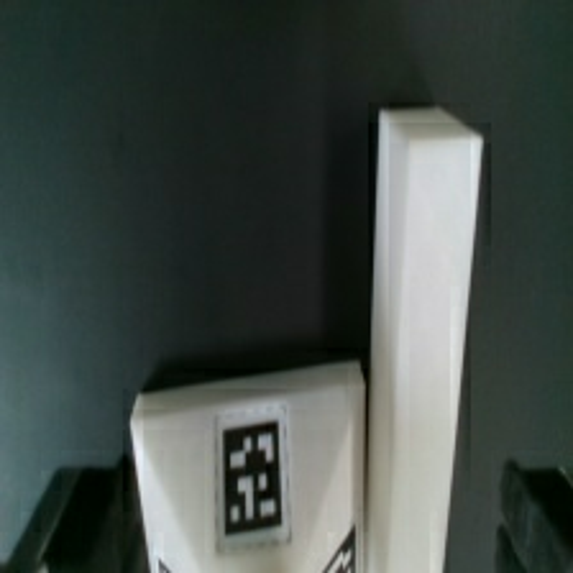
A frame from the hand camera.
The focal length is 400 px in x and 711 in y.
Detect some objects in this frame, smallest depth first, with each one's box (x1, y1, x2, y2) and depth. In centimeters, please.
long white block: [366, 110, 481, 573], 11.0 cm
long white block: [130, 363, 366, 573], 14.3 cm

